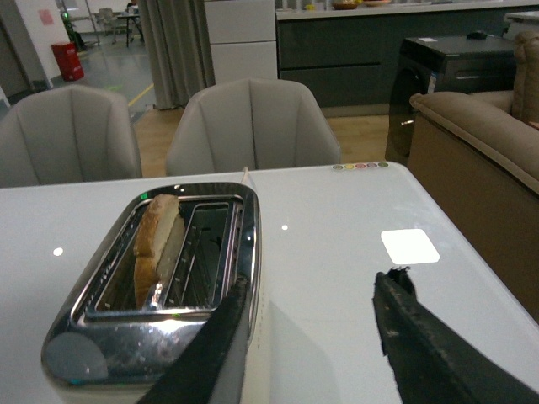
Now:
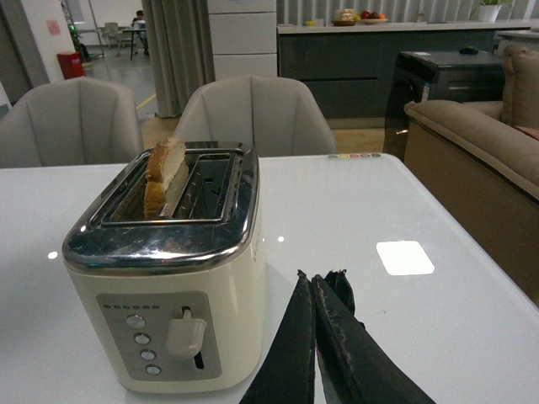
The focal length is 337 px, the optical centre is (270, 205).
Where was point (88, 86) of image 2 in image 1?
[79, 95]
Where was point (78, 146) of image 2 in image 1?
[74, 159]
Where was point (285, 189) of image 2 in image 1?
[289, 209]
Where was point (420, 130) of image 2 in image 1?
[427, 123]
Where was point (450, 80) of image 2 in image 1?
[457, 69]
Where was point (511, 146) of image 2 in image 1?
[524, 145]
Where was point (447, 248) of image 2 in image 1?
[461, 280]
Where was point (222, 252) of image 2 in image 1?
hidden
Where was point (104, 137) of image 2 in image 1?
[99, 148]
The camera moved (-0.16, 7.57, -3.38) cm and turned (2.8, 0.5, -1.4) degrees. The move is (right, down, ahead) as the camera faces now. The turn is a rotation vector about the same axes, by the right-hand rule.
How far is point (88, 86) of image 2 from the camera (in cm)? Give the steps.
Same point in image 1: (79, 95)
Lens distortion: small
With the camera's turn undone = (79, 95) rotated by (-2.8, -0.5, 1.4) degrees = (81, 108)
Parallax in y = 108 - 86 = 22 px
Pixels from centre = 108 - 205 = -97 px
Depth = (focal length * move down - pixels from centre * move ahead) / parallax = (337 * 7.57 - (-97) * (-3.38)) / 22 = (2551.09 - 327.86) / 22 = 2223.23 / 22 = 101.1 cm
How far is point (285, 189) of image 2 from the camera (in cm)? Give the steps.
Same point in image 1: (289, 209)
Lens distortion: small
With the camera's turn undone = (289, 209) rotated by (-2.8, -0.5, 1.4) degrees = (286, 226)
Parallax in y = 226 - 189 = 37 px
Pixels from centre = 226 - 205 = 21 px
Depth = (focal length * move down - pixels from centre * move ahead) / parallax = (337 * 7.57 - 21 * (-3.38)) / 37 = (2551.09 - (-70.98)) / 37 = 2622.07 / 37 = 70.9 cm
